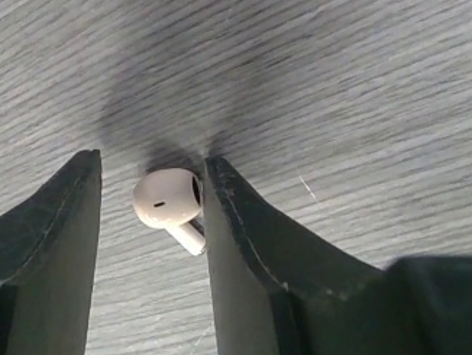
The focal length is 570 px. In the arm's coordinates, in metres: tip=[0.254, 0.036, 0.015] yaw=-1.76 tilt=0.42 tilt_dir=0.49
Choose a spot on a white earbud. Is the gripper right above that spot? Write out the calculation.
White earbud: pixel (165, 194)
Where the gripper would land: (153, 158)
Error right in the image ~ 0.005 m
Error up in the image ~ -0.006 m
Image right, in the arm's axes = (cos(yaw), sin(yaw)) = (cos(-1.76), sin(-1.76)) = (-0.188, -0.982)
Image up, in the arm's axes = (-sin(yaw), cos(yaw)) = (0.982, -0.188)
Move = error right * image right + error up * image up = 0.005 * (-0.188, -0.982) + (-0.006) * (0.982, -0.188) = (-0.007, -0.004) m
Goal = tip + move = (0.254, 0.036) + (-0.007, -0.004) = (0.247, 0.032) m
Distance to move = sqrt((-0.007)**2 + (-0.004)**2) = 0.008 m
Lined up (within 0.02 m)? 0.008 < 0.02, so yes
